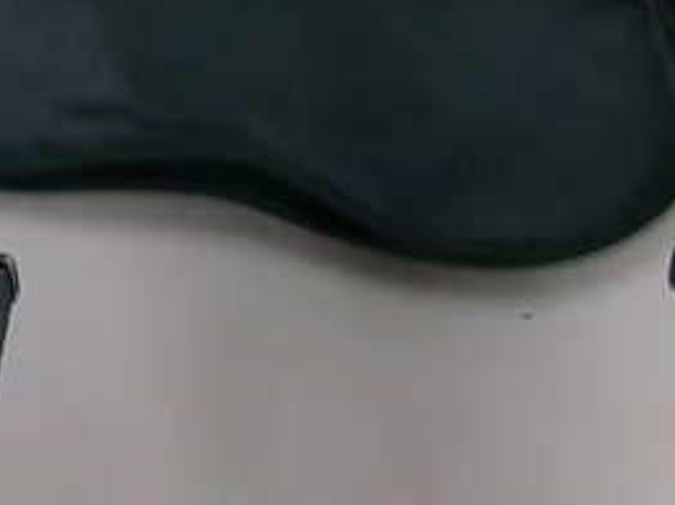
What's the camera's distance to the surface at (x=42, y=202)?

233 millimeters.

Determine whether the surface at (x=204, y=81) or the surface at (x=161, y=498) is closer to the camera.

The surface at (x=161, y=498).

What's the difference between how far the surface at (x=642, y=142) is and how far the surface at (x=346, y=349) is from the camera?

39 millimeters.

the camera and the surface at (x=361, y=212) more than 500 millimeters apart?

No.

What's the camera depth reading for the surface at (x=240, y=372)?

229 millimeters.

